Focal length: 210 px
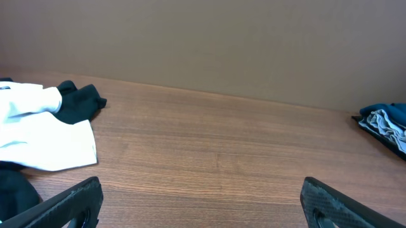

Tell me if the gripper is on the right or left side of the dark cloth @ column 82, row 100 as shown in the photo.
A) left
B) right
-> B
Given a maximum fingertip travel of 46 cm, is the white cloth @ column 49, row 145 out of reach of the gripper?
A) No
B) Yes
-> A
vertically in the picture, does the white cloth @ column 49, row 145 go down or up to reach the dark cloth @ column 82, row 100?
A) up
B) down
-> A
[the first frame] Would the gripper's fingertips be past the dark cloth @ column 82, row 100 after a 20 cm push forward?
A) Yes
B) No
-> B
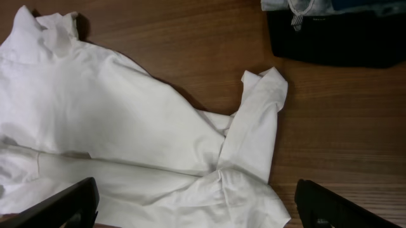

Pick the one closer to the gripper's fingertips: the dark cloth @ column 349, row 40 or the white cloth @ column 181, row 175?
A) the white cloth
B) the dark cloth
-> A
